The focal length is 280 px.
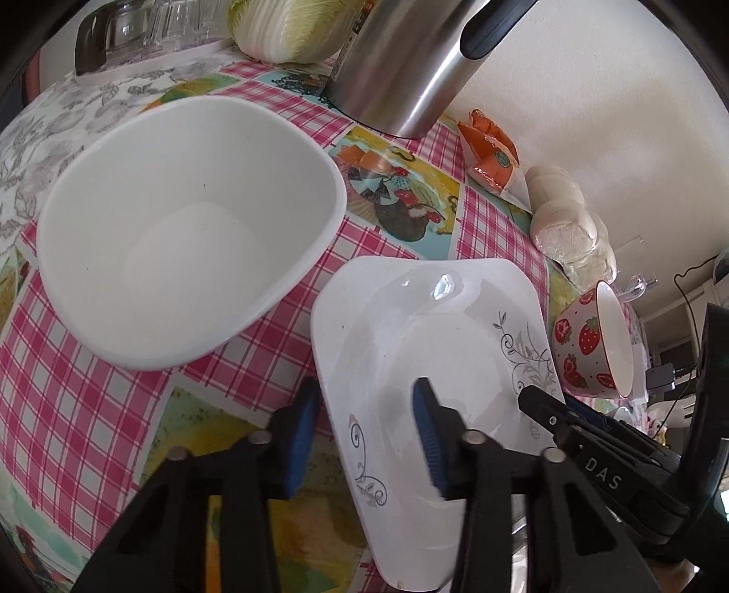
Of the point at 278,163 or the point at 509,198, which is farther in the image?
the point at 509,198

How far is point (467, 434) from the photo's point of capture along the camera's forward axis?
0.254 feet

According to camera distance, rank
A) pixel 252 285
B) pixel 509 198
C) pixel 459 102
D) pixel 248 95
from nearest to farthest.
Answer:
pixel 252 285
pixel 248 95
pixel 509 198
pixel 459 102

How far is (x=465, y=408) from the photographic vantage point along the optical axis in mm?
152

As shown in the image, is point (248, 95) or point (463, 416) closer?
point (463, 416)

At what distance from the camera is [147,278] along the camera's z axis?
0.109 m

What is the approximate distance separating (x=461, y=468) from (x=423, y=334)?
9.4 cm

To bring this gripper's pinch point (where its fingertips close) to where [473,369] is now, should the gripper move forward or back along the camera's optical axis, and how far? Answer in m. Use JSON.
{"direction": "forward", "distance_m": 0.032}

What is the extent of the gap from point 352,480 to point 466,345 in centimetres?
10.9

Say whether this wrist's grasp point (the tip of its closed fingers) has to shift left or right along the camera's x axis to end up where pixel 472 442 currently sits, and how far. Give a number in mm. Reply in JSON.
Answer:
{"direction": "right", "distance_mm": 33}

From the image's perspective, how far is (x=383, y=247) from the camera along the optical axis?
6.83 inches

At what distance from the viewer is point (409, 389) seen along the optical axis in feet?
0.464

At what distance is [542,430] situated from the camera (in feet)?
0.519

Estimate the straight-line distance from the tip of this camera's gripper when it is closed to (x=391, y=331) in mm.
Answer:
31

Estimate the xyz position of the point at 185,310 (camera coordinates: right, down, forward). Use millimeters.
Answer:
(-85, -1, 114)

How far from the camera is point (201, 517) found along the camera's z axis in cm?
5.3

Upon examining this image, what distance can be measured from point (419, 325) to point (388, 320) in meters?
0.028

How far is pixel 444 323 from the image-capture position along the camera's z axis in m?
0.163

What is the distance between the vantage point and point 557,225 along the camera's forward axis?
0.743 ft

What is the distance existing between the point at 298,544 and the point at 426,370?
0.114 m

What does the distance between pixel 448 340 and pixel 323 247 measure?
0.354 feet

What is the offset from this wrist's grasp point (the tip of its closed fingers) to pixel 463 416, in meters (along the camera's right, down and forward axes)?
(0.059, 0.026, 0.020)

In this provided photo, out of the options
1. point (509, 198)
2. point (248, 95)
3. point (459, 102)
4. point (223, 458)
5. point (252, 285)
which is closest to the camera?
point (223, 458)

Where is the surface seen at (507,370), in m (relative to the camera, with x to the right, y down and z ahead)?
(0.100, 0.039, 0.173)

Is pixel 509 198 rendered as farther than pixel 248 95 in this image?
Yes

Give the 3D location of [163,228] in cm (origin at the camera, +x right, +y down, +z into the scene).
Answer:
(-10.9, -4.7, 12.0)

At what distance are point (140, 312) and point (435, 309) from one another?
15.9 cm
